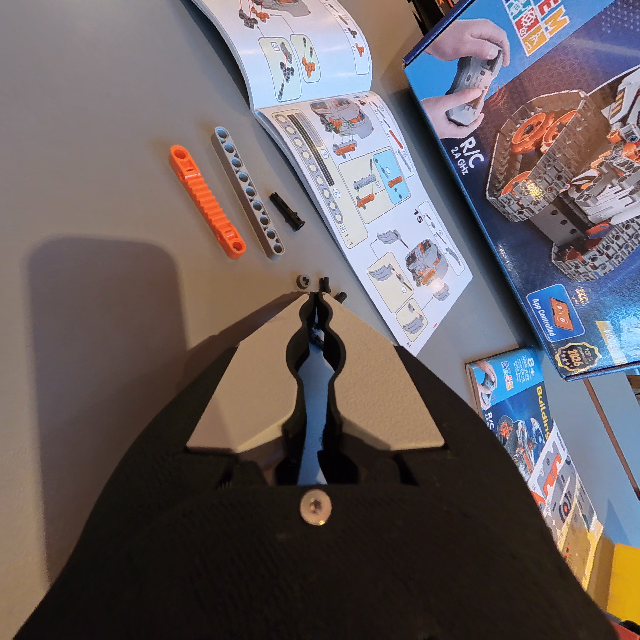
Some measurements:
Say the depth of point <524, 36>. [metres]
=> 0.184 m
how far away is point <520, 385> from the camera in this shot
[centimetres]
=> 25.0 cm
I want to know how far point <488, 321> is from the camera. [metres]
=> 0.254 m
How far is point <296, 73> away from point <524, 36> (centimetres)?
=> 16.1 cm
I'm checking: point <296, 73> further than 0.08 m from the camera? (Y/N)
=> Y
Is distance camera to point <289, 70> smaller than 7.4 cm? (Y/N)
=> N
